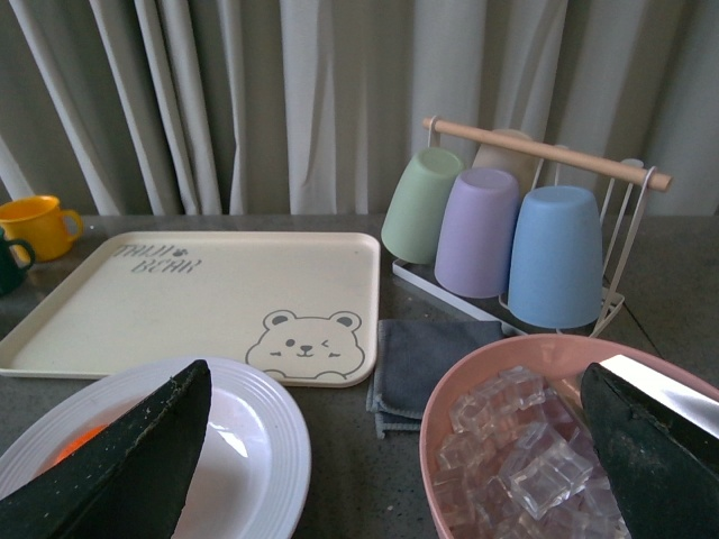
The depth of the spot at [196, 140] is 63.3 centimeters.
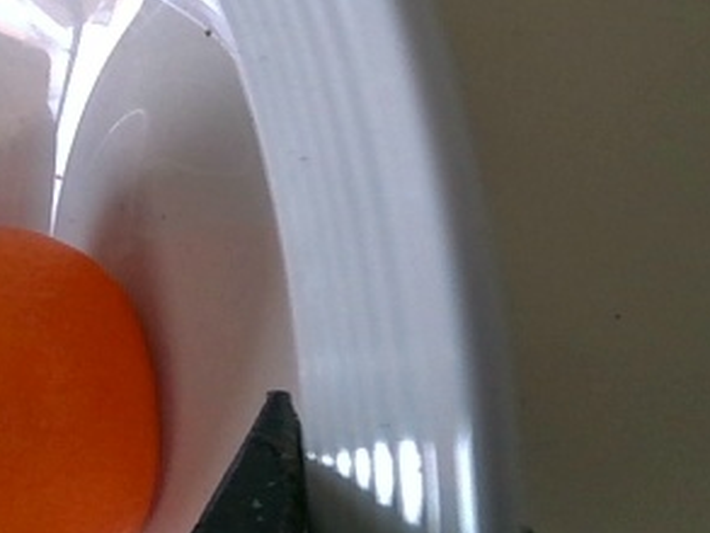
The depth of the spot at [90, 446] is 14.8 centimeters.
